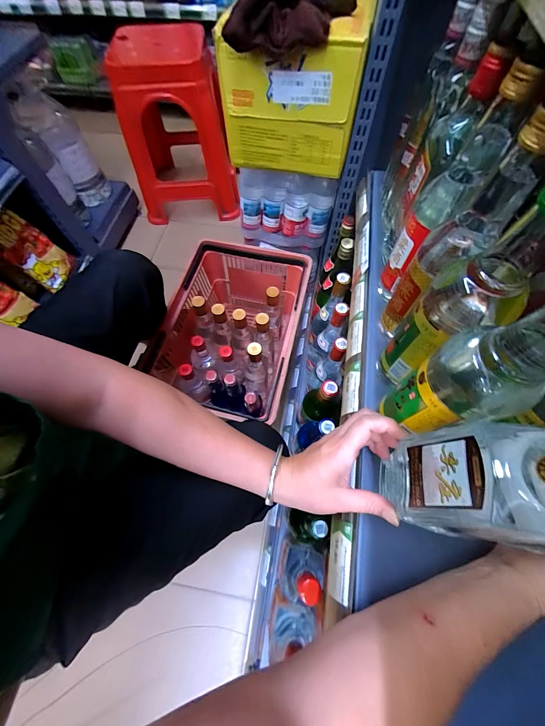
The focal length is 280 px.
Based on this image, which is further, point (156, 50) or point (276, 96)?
point (156, 50)

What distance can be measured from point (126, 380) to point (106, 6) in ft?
6.992

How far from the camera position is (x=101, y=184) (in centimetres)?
110.8

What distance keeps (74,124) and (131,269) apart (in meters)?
0.918

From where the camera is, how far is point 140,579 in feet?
1.087

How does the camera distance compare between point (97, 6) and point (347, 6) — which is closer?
point (347, 6)

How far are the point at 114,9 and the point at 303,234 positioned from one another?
167.9 centimetres

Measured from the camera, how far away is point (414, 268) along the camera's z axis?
0.955 ft

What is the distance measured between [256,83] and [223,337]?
0.508 m

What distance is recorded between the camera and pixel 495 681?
313 mm

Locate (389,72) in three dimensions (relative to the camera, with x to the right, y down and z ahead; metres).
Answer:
(0.185, -0.460, 0.443)

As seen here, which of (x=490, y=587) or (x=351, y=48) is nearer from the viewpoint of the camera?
(x=490, y=587)

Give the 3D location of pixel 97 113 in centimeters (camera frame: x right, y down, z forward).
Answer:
(-99.0, -141.3, 158.6)

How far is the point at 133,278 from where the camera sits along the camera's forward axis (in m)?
0.512

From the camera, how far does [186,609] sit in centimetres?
64.4

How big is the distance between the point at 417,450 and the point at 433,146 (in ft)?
1.091

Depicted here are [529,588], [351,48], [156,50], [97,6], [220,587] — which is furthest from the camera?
[97,6]

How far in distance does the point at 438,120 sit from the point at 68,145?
119.0cm

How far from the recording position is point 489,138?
0.798 feet

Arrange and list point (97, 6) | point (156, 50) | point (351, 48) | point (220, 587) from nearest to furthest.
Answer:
point (351, 48) → point (220, 587) → point (156, 50) → point (97, 6)

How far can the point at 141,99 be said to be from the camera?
85.7cm

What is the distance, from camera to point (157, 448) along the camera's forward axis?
0.282 meters

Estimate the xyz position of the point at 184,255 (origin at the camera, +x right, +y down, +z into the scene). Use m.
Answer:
(-0.404, -0.496, 1.290)
